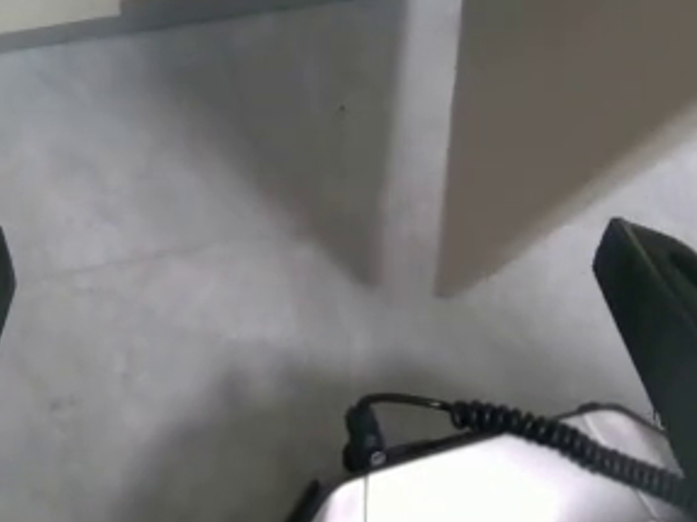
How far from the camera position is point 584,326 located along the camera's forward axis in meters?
0.93

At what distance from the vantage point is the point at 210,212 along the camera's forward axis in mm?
872

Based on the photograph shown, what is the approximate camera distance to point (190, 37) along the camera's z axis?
92.8 centimetres

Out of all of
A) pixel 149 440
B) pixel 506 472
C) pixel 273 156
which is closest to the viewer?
pixel 506 472

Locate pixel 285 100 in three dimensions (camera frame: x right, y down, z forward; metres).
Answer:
(-0.077, -0.188, 0.932)

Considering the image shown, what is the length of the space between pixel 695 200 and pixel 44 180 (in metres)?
0.77

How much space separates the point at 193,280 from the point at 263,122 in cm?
20.8

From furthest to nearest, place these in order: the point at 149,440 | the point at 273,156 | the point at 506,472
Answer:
the point at 273,156, the point at 149,440, the point at 506,472

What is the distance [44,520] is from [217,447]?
184 mm

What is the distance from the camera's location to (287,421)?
82.1 centimetres

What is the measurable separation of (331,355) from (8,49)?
50.4cm

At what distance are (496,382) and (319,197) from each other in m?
0.28

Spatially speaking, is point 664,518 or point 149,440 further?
point 149,440

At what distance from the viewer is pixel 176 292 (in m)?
0.84

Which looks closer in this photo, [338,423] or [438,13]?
[338,423]

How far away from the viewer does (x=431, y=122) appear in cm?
96.5

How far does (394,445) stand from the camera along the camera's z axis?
606mm

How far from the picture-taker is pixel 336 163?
92.3cm

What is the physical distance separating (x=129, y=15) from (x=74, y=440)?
18.69 inches

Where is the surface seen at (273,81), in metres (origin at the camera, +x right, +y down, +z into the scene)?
(-0.091, -0.212, 0.936)

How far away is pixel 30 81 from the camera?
0.87 m

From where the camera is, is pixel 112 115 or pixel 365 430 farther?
pixel 112 115

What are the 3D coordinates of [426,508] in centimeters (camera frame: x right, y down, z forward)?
(5.3, 17.5, 56.3)
